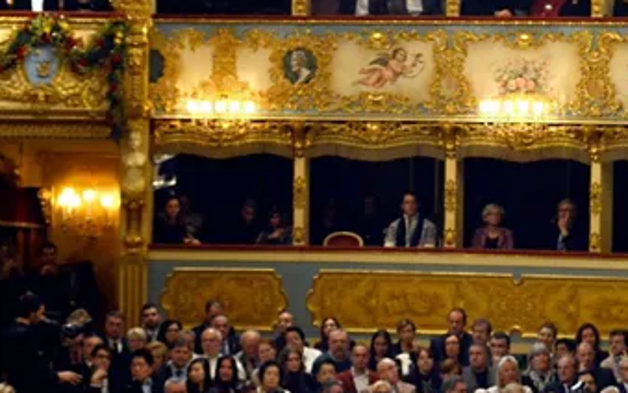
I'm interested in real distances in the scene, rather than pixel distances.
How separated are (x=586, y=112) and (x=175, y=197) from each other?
5.72 metres

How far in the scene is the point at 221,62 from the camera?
31083 millimetres

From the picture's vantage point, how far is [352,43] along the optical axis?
31.0 metres

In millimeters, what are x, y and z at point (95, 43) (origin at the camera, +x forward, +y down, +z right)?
(29954, -1890, -2697)

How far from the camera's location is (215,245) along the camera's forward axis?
102 ft

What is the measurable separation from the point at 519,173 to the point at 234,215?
3.92 metres

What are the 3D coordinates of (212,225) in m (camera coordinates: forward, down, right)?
(32.71, 0.39, -1.38)

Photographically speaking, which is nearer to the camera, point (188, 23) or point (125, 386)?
point (125, 386)

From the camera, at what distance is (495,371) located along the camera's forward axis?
2501 centimetres

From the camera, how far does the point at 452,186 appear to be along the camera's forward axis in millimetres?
31042

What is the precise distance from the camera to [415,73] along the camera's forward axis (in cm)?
3090

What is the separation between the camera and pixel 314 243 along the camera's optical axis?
32.0 m

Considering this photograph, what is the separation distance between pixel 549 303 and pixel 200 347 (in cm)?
586

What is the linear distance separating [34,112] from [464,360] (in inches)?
271

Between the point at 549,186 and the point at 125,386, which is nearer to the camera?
the point at 125,386

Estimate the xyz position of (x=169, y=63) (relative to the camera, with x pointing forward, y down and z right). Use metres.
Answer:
(31.09, -1.70, -1.85)

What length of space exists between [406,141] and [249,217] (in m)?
2.32

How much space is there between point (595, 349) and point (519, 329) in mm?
5370

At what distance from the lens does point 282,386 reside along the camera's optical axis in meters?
23.9

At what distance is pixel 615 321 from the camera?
3022 cm

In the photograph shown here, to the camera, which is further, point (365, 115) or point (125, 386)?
point (365, 115)
